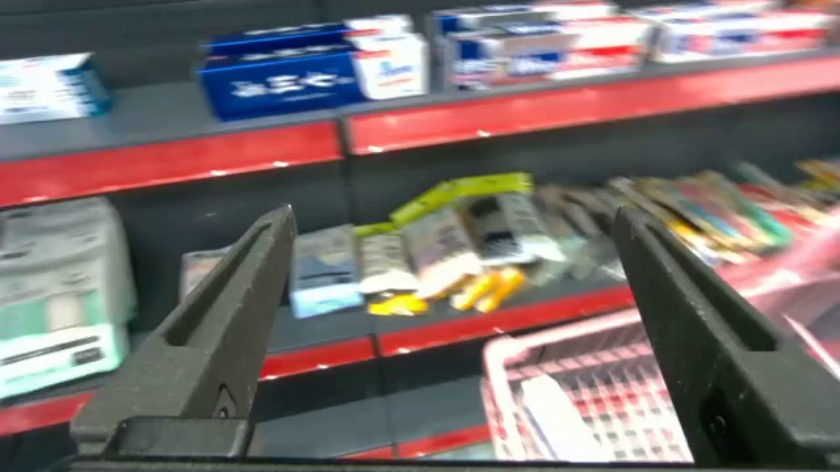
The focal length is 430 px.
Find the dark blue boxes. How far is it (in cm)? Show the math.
Location: (315, 76)
Opposite edges: (201, 80), (427, 54)
Apparent size = √((427 − 201)² + (80 − 54)²) = 227 px
Real size ≈ 22.6 cm
Depth = focal length × real size ÷ apparent size = 430 × 22.6 ÷ 227 = 42.8 cm
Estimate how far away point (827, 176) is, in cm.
99.4
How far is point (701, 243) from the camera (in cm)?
83.6
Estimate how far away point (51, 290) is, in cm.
71.6
